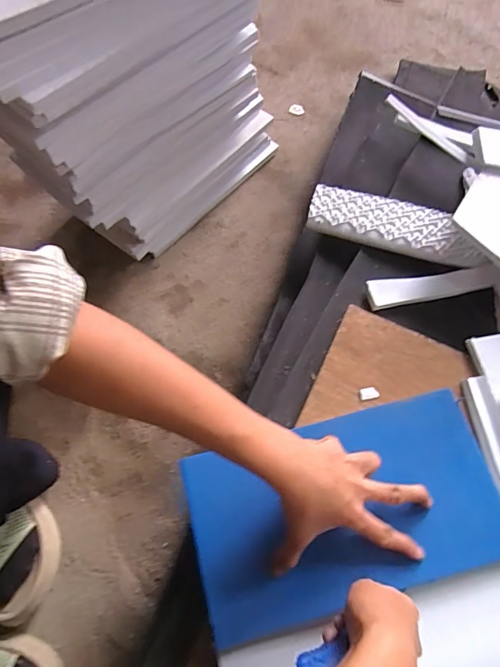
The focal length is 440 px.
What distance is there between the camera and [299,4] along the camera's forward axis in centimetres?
89.5

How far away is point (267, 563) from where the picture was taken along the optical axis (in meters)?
0.403

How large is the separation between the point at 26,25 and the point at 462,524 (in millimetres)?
539

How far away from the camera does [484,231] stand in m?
0.531

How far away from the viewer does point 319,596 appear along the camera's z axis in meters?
0.403

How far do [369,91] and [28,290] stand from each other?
0.716 metres

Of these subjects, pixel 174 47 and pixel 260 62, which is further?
pixel 260 62

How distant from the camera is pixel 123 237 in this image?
0.585m

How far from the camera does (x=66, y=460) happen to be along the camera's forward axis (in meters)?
0.548

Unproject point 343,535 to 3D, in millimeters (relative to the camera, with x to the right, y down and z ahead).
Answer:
(83, 181, 424)

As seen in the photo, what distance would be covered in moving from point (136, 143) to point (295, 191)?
317 millimetres

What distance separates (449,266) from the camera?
559 mm

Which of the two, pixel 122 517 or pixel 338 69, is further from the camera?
pixel 338 69

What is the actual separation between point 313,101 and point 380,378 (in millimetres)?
561

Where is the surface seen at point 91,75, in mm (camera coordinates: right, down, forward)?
(-129, -211, 332)

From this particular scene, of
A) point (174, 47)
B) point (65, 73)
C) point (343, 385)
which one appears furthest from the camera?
point (343, 385)

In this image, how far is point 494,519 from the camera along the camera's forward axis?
1.410ft

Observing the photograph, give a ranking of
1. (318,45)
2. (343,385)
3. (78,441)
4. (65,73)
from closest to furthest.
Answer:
1. (65,73)
2. (343,385)
3. (78,441)
4. (318,45)

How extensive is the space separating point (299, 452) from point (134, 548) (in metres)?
0.284

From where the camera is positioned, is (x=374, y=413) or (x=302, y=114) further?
(x=302, y=114)

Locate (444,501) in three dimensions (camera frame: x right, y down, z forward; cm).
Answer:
(17.8, 15.2, 43.2)

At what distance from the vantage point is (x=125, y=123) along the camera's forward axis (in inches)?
16.41

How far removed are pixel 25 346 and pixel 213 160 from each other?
1.532 ft
